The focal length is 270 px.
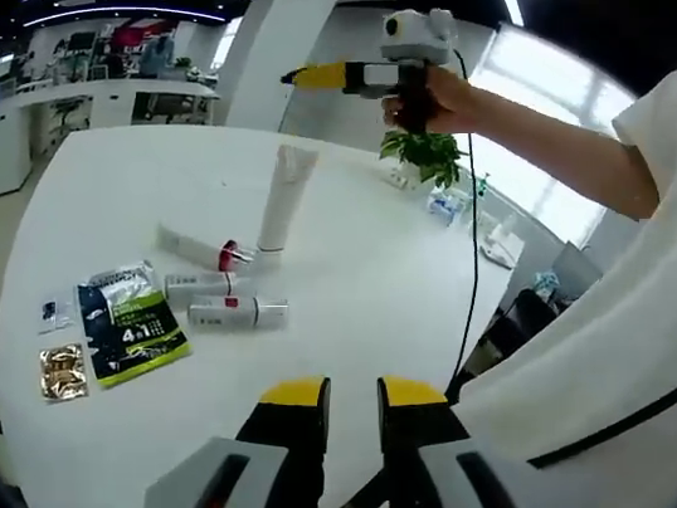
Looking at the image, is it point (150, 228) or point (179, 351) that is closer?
point (179, 351)

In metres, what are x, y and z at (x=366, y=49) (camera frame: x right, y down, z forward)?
(0.315, -2.490, 2.520)

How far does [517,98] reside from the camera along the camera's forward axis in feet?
5.653

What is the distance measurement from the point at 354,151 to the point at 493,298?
1.173m

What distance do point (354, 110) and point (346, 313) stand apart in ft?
9.889

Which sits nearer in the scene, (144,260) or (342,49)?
(144,260)

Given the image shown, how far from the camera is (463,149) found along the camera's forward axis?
2.192 meters

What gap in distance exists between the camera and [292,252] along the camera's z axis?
45.8 centimetres

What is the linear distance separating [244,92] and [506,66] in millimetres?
2633

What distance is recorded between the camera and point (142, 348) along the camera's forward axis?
0.209 metres

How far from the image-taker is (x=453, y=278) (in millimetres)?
614

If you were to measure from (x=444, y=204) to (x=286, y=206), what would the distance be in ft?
2.694

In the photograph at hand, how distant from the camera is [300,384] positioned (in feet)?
0.324

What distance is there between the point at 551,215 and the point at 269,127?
3.037 meters

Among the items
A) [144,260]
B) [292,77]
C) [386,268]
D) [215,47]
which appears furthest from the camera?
[215,47]

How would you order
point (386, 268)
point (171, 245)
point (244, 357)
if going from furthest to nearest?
1. point (386, 268)
2. point (171, 245)
3. point (244, 357)

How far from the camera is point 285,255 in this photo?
0.440 m

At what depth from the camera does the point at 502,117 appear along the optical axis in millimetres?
217

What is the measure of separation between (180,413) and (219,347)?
0.300ft

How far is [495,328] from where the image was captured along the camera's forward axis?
100.8cm

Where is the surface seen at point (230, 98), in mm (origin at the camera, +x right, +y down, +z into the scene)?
(-1119, -1590, 2231)

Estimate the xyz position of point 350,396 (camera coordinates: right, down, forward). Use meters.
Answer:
(0.012, 0.162, 0.271)

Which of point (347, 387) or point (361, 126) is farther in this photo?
point (361, 126)
